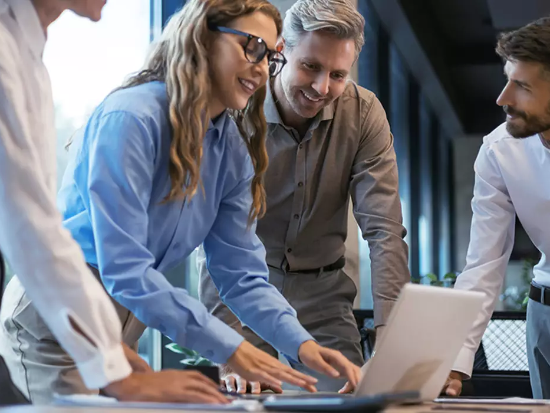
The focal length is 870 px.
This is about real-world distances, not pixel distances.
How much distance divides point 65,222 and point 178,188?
0.82ft

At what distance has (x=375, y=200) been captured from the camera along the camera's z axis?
2751mm

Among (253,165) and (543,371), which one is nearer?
(253,165)

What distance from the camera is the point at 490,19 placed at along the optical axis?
8475 millimetres

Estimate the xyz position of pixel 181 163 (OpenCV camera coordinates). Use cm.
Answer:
(-20, -9, 182)

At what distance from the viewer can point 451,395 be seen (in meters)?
2.21

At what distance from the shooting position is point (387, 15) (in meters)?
7.18

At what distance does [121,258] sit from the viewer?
165cm

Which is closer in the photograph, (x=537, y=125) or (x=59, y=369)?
(x=59, y=369)

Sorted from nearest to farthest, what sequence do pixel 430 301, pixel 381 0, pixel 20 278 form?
pixel 20 278
pixel 430 301
pixel 381 0

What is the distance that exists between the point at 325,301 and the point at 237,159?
89 cm

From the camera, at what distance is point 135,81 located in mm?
1950

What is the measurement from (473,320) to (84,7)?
95 centimetres

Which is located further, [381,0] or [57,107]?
[381,0]

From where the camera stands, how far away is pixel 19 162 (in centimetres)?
120

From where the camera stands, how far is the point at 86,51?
3.72 metres

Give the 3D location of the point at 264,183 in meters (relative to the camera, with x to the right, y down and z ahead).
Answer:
(-0.03, -0.07, 2.82)

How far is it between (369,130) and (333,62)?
0.33 m

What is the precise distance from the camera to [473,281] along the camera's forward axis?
2624mm

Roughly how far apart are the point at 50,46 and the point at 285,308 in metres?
2.03

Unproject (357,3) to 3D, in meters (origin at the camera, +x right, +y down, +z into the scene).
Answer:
(0.49, -1.22, 5.20)

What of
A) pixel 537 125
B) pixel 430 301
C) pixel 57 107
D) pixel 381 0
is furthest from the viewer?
pixel 381 0

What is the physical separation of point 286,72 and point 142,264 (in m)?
1.22
